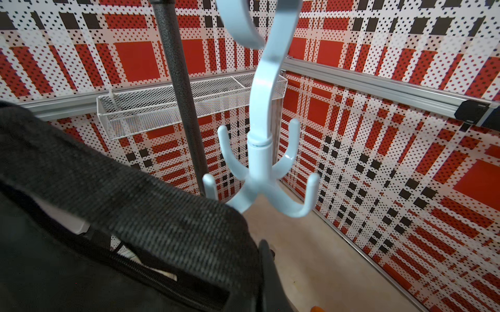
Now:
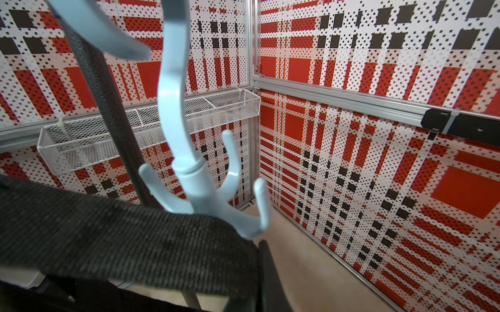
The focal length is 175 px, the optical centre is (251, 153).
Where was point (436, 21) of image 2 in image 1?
[489, 6]
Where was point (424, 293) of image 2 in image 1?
[431, 279]
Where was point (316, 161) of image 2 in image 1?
[337, 146]
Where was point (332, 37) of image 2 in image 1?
[370, 19]
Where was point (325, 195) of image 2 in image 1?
[342, 181]
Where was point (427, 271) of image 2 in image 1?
[438, 258]
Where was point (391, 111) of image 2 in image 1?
[424, 100]
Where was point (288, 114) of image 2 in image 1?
[313, 98]
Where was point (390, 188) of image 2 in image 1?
[411, 178]
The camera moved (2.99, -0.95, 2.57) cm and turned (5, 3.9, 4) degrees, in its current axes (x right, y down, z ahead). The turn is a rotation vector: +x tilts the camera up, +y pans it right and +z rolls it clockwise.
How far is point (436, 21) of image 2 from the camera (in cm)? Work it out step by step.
In image 1: (489, 6)
Lens distortion: small, but non-square pixels can throw off triangulation
Depth by eye ≈ 25.4 cm
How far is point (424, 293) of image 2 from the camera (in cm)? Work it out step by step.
In image 1: (431, 279)
Lens distortion: small, but non-square pixels can throw off triangulation
Depth by eye ≈ 41.6 cm
